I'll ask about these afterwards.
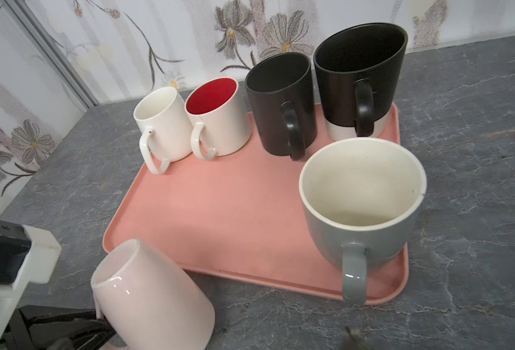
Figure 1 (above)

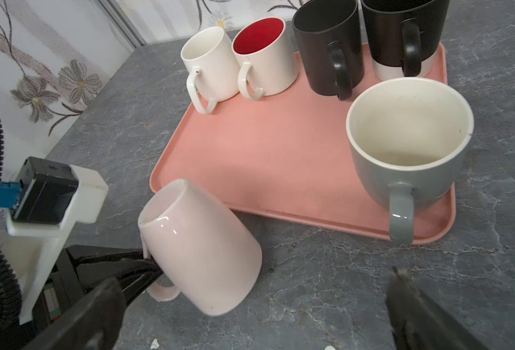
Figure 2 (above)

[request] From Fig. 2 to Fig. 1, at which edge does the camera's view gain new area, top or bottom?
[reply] top
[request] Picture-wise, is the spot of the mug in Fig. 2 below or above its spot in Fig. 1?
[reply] above
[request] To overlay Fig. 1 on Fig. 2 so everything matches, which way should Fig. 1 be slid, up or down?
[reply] up
